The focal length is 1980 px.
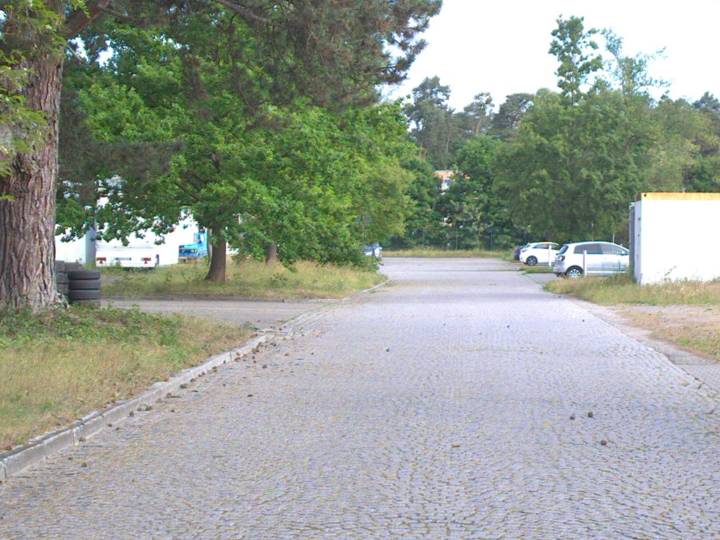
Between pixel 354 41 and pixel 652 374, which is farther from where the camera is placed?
pixel 354 41

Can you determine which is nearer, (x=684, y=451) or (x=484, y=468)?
(x=484, y=468)

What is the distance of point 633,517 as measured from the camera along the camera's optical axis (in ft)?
37.9

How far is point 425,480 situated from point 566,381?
9399mm

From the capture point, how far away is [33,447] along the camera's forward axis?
1465 cm

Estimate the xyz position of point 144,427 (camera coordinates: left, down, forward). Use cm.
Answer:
(192, 139, 1767)

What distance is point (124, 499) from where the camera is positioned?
1241cm

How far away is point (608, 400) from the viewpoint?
65.1ft

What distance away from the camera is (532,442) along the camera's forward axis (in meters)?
15.8

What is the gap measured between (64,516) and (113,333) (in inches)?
592

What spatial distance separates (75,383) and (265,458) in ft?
14.0

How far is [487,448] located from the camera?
15.3 m

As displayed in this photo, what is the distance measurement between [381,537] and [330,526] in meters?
0.64

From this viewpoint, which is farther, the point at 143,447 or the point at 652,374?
the point at 652,374

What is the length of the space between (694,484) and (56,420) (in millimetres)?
5502

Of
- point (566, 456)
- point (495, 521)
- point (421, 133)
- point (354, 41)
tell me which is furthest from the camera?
point (421, 133)

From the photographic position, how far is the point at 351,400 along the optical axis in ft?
64.7

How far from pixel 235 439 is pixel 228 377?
7.37m

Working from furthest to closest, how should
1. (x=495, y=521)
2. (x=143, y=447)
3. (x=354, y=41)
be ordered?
(x=354, y=41)
(x=143, y=447)
(x=495, y=521)

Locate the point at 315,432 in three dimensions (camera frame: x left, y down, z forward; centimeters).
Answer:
(38, 136, 1666)

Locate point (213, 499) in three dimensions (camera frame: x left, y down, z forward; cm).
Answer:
(91, 141, 1232)

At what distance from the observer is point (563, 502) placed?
12105mm

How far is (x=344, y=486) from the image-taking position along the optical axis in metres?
12.8
